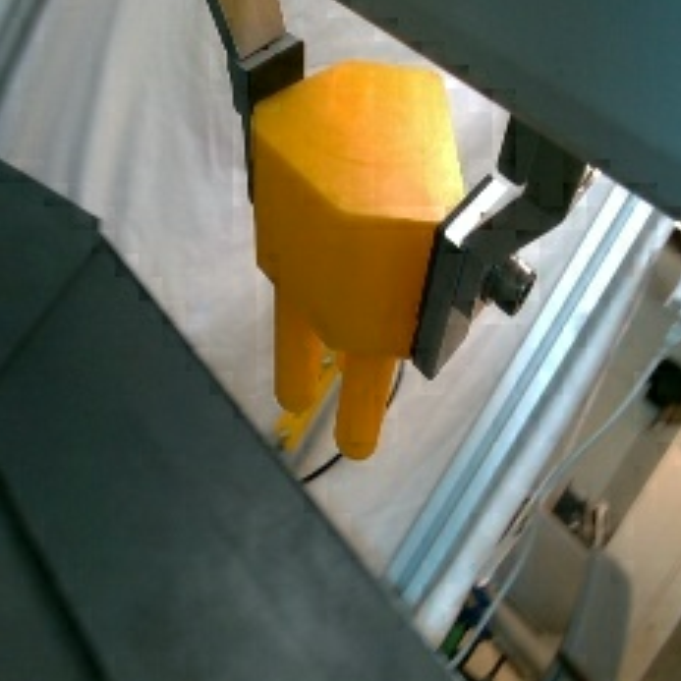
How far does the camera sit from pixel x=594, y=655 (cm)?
Around 167.7cm.
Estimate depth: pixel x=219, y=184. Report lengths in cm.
Around 68.7cm.
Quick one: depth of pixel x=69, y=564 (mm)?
Around 369mm.
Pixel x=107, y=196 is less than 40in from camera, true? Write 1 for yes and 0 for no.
1
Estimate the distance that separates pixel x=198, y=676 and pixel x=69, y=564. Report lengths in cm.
Around 13.0cm.
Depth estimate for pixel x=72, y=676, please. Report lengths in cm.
Around 32.7cm.
